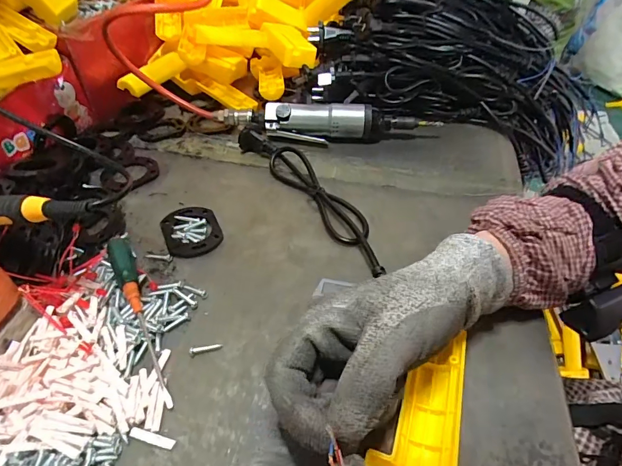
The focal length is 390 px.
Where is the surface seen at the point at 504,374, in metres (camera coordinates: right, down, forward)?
(0.135, 0.098, 0.269)

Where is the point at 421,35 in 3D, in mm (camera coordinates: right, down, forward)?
(142, -254, 499)

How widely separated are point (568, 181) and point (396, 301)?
226 millimetres

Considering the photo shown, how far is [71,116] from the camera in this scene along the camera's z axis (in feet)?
1.491

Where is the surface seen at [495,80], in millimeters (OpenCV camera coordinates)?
(234, -193, 489)

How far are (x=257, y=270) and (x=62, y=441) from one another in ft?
0.557

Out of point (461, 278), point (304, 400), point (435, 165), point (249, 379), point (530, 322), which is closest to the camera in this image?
point (304, 400)

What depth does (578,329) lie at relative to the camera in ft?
1.010

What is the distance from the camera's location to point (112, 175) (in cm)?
41.7

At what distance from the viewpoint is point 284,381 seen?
7.71 inches

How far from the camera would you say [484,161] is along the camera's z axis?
0.452m

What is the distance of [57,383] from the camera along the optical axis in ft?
0.820

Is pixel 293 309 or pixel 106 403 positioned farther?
pixel 293 309

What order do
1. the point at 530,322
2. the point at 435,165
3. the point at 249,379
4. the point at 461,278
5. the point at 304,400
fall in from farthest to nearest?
the point at 435,165, the point at 530,322, the point at 249,379, the point at 461,278, the point at 304,400

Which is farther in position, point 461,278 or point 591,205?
point 591,205

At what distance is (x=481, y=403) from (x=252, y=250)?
0.705ft

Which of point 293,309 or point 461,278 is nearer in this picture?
point 461,278

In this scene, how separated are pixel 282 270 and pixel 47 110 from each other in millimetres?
309

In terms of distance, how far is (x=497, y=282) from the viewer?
0.832ft

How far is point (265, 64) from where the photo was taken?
631 millimetres

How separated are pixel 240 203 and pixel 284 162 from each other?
0.248ft

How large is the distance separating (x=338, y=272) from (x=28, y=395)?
0.733ft

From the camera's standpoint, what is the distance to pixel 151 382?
261 millimetres
